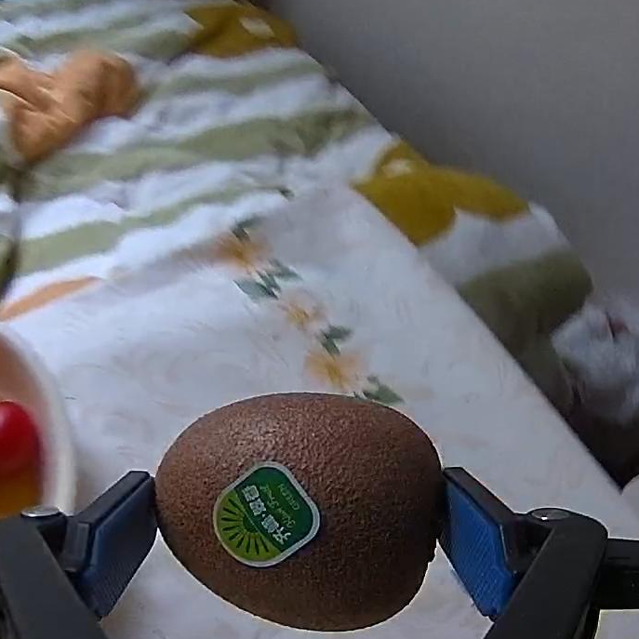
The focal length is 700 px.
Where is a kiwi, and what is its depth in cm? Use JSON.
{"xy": [296, 519], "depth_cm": 13.0}
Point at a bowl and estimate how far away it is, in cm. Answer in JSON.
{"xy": [35, 368], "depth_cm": 27.0}
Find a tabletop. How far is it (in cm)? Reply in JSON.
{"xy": [201, 349], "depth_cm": 33.6}
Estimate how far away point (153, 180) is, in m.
0.74
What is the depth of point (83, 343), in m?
0.33
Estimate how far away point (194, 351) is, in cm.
33.4
